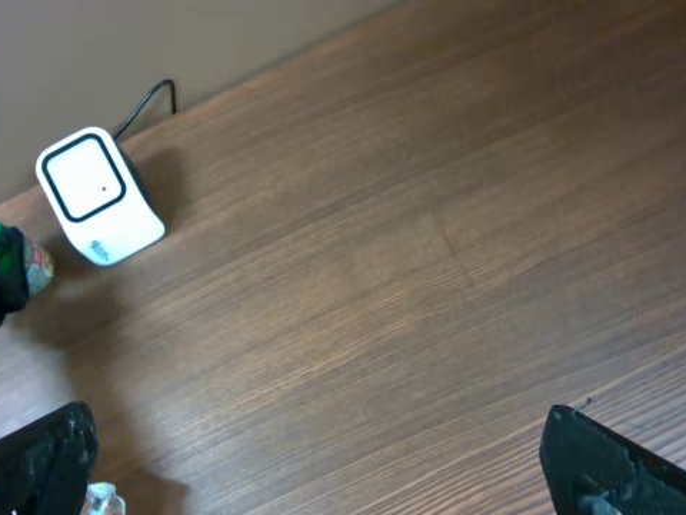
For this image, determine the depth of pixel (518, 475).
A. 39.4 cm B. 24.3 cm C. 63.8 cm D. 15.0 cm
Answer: A
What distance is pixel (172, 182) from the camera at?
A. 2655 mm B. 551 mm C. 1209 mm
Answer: B
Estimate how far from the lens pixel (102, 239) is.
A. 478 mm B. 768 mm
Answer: A
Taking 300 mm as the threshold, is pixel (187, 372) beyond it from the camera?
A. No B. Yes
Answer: B
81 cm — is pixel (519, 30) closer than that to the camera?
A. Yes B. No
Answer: A
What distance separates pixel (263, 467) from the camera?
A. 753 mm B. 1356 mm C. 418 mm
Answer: C
